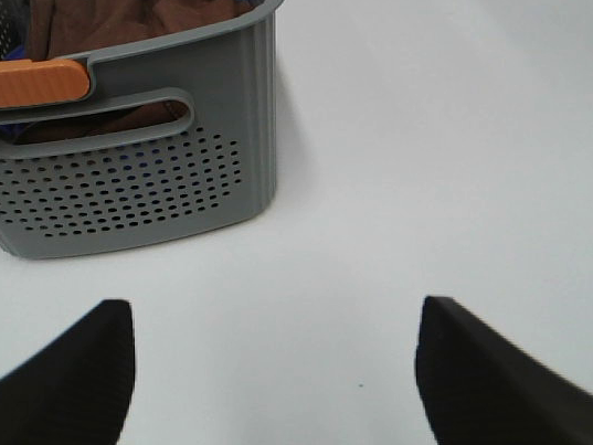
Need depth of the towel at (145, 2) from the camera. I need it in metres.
Roughly 0.482 metres from the viewpoint.
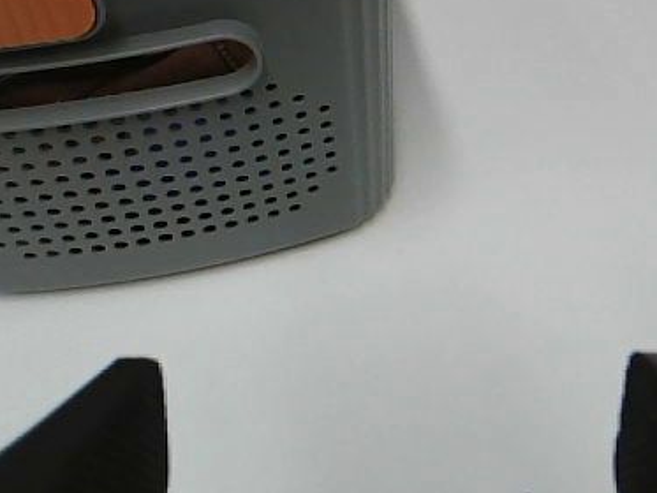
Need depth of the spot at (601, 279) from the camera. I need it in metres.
Roughly 0.423 metres from the viewpoint.
